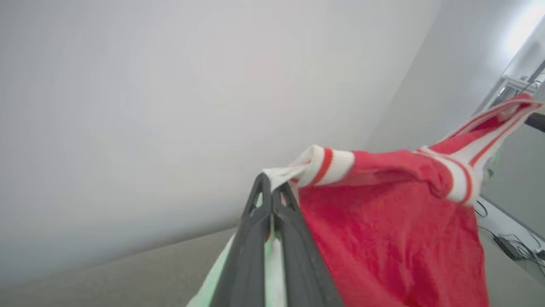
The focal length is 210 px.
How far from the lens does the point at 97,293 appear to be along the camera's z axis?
0.794 feet

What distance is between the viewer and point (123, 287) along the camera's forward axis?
0.841ft

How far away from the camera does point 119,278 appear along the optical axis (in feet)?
0.868

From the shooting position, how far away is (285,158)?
0.490 meters

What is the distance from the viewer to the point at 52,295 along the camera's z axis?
0.226 metres

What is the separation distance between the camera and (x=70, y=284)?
24.3 centimetres

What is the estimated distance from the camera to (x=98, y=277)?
0.260 meters

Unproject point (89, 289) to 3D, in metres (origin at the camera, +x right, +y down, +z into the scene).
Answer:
(-0.223, 0.176, 0.242)

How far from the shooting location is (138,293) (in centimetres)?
25.4

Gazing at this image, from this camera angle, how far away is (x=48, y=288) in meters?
0.231
